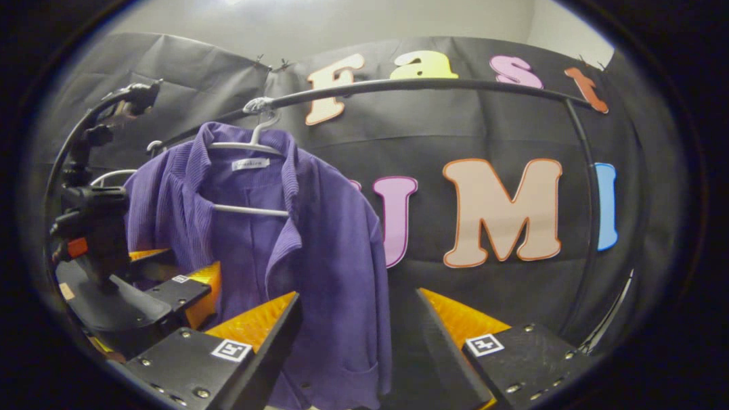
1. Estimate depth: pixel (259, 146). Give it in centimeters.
25.1cm
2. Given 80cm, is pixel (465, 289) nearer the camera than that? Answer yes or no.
yes
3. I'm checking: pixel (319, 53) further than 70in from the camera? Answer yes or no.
no
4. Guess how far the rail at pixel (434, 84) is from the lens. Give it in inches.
8.6in
